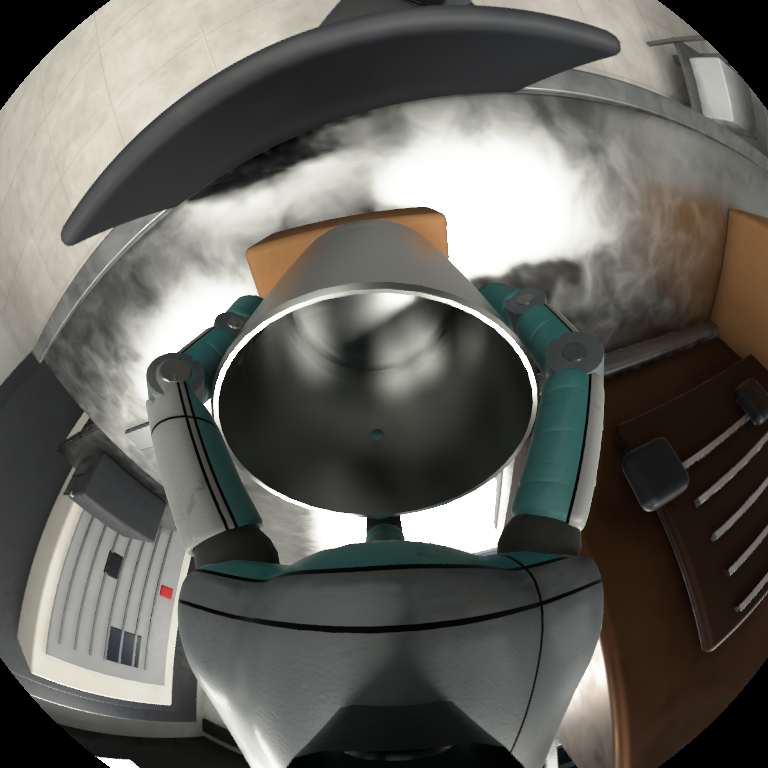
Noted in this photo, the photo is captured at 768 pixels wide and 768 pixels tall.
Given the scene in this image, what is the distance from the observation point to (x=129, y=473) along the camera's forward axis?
2.667ft

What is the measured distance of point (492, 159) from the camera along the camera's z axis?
198mm

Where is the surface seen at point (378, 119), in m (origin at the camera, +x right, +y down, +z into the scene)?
(-0.005, -0.235, 0.175)

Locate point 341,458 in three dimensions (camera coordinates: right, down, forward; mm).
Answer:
(-22, 39, 146)

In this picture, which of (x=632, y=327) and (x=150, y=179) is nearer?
(x=150, y=179)

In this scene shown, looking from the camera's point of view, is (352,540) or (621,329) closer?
(621,329)

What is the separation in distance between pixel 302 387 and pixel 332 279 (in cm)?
11.2

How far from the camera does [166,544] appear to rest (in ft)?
3.926

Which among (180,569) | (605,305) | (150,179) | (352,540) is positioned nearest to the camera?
(150,179)

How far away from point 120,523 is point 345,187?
134.0cm

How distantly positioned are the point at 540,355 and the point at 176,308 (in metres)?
0.374

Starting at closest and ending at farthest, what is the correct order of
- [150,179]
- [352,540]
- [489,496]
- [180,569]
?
[150,179] → [489,496] → [352,540] → [180,569]

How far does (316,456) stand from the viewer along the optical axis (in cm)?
13.9

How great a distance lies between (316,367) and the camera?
18.6 centimetres

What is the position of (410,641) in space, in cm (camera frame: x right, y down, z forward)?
(0.2, 2.3, 1.8)

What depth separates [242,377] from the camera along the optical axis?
0.099 meters

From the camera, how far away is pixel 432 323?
187mm

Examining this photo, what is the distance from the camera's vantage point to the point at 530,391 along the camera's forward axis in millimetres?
80

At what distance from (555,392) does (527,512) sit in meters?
0.030

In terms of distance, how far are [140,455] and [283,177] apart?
2.150 feet

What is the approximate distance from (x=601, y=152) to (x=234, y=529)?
1.355ft

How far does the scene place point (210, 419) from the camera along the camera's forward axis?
0.203ft

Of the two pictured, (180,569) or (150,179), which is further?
(180,569)
